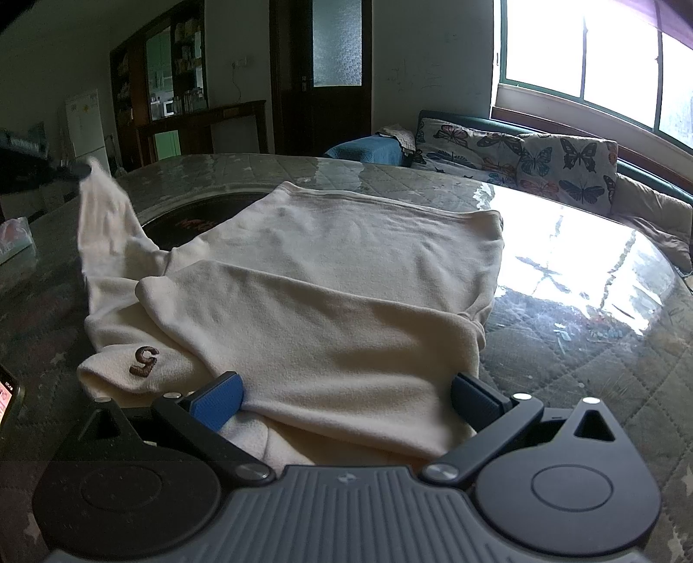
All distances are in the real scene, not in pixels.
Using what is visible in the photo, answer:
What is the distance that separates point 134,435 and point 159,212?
44.2cm

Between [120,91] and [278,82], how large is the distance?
10.220 feet

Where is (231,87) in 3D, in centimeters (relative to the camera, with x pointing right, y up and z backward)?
(-101.4, 189.4, -227.0)

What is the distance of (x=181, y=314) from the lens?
194mm

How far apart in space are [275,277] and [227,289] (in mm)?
36

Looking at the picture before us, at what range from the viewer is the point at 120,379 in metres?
0.136

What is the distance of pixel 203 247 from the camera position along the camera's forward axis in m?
0.286

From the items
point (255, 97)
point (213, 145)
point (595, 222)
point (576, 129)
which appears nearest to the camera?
point (595, 222)

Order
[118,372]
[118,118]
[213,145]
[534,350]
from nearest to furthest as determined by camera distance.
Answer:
[118,372] → [534,350] → [213,145] → [118,118]

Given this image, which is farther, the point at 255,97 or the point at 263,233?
the point at 255,97

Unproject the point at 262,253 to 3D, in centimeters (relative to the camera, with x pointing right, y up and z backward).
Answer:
(-7.6, 4.3, -28.3)

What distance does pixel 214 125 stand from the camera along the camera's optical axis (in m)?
2.525

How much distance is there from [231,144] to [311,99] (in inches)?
33.92

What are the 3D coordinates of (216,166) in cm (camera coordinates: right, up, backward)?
(-27.8, 28.7, -60.7)

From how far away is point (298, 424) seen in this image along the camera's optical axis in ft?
0.446

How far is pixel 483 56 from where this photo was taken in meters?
1.381

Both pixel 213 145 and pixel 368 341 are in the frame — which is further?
pixel 213 145

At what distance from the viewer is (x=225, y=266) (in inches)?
9.50

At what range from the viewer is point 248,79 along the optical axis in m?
2.168

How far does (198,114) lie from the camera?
1.869 metres

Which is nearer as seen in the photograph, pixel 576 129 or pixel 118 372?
pixel 118 372

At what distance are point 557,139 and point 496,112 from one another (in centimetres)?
59.5

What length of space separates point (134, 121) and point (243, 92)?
243.6cm
